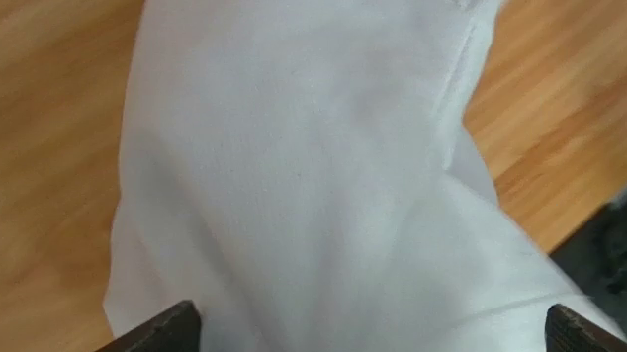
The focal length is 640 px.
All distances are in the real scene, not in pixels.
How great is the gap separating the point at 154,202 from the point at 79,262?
0.402 feet

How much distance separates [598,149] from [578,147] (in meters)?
0.020

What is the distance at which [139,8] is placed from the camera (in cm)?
27.7

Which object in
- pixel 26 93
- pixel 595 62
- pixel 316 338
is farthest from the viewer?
pixel 595 62

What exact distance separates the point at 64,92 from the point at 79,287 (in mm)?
80

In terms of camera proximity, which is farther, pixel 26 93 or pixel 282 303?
pixel 26 93

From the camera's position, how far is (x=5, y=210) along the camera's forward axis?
262mm

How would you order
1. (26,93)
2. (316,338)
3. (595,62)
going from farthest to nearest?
(595,62) → (26,93) → (316,338)

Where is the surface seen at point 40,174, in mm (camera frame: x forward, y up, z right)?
(266, 0, -108)

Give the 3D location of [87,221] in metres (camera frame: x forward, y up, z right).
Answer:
(0.275, -0.020, -0.093)

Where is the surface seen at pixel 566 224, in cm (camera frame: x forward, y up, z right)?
(40.1, -3.1, 16.4)

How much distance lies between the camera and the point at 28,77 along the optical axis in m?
0.262

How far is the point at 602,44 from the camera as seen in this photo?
0.400 metres

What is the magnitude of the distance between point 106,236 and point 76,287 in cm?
2.4

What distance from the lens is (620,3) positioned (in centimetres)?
40.2

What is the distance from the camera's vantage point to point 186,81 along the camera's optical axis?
0.565 feet

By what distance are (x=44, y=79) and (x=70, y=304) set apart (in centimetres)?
9.2

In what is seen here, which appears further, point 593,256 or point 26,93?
point 593,256

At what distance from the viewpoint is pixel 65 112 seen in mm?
269

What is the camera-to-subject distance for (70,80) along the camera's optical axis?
268 mm

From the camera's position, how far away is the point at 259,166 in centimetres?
16.6

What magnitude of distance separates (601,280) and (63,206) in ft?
1.102

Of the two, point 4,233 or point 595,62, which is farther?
point 595,62
